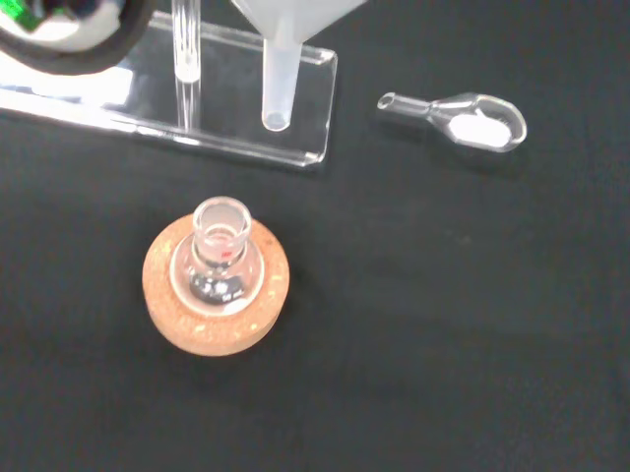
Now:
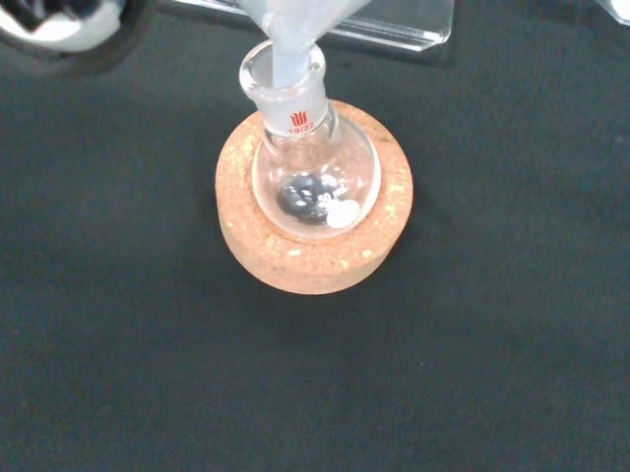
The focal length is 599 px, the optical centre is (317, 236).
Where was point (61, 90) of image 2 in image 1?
[24, 202]
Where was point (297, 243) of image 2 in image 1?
[203, 320]
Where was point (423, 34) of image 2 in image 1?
[305, 154]
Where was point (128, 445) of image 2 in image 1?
out of view
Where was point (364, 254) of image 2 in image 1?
[251, 327]
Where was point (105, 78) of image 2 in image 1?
[59, 191]
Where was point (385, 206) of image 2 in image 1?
[268, 292]
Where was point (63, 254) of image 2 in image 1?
[25, 331]
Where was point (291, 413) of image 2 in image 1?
[199, 447]
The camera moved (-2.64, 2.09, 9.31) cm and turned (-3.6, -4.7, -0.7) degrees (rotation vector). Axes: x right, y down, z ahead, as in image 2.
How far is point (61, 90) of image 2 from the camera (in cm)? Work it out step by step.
Same point in image 1: (24, 202)
Lens distortion: small
With the camera's turn undone = (24, 202) rotated by (3.6, 4.7, 0.7) degrees = (82, 163)
Disparity in y = 163 - 90 = 73 px
Pixels from centre = 163 - 236 = -73 px
Depth = (focal length * move down - pixels from centre * move ahead) / disparity = (599 * 2.09 - (-73) * 9.31) / 73 = (1251.91 - (-679.63)) / 73 = 1931.54 / 73 = 26.5 cm
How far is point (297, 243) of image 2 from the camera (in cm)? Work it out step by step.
Same point in image 1: (203, 320)
Lens distortion: small
With the camera's turn undone = (203, 320) rotated by (3.6, 4.7, 0.7) degrees = (253, 280)
Disparity in x = 253 - 297 = -44 px
Pixels from centre = 253 - 317 = -64 px
Depth = (focal length * move right - pixels from centre * move ahead) / disparity = (599 * (-2.64) - (-64) * 9.31) / (-44) = (-1581.36 - (-595.84)) / (-44) = -985.52 / (-44) = 22.4 cm
